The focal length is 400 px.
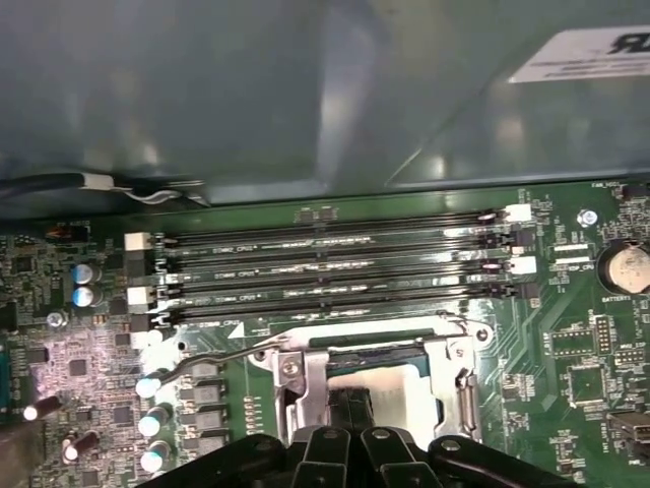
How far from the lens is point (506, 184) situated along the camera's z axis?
0.572ft

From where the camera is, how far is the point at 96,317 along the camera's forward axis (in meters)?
0.167

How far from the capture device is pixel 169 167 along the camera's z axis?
123 mm

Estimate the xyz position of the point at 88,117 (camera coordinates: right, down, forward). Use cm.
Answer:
(-4.9, -2.8, 8.3)

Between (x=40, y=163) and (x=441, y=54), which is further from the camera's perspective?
(x=40, y=163)

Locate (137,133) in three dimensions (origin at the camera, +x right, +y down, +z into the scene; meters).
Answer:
(-0.044, -0.027, 0.095)

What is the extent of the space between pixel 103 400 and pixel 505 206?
18.4cm

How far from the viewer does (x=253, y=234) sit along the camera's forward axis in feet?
0.558

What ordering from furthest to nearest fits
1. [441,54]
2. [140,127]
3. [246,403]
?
[246,403]
[140,127]
[441,54]

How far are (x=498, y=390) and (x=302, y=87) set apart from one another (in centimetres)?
15.7

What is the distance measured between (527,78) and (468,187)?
105 millimetres

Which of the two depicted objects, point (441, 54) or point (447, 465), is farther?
point (447, 465)

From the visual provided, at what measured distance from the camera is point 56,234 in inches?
6.02

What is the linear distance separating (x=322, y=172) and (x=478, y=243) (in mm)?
79

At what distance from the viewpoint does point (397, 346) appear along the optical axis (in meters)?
0.168

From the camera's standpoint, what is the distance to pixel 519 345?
0.574 feet

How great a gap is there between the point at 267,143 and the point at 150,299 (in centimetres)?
8.3

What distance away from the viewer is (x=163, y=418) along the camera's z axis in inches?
6.44

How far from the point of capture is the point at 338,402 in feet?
0.505

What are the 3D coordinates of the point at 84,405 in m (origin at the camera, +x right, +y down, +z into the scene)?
(-0.100, 0.065, 0.166)

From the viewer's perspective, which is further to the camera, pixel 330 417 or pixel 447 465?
pixel 330 417

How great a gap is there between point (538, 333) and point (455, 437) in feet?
0.285

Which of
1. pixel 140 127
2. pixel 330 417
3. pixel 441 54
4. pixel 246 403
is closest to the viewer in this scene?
pixel 441 54
